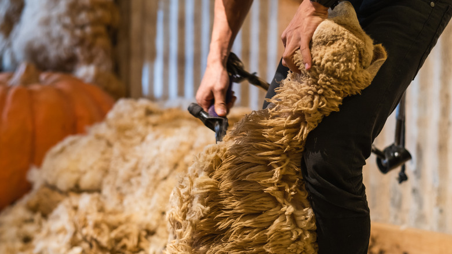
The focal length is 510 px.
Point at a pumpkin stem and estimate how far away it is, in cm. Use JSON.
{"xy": [25, 75], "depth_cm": 251.5}
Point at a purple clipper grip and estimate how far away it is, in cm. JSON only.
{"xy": [228, 100], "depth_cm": 140.1}
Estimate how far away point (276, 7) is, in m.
2.541
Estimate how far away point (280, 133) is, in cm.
111.4
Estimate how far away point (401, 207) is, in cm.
212.1
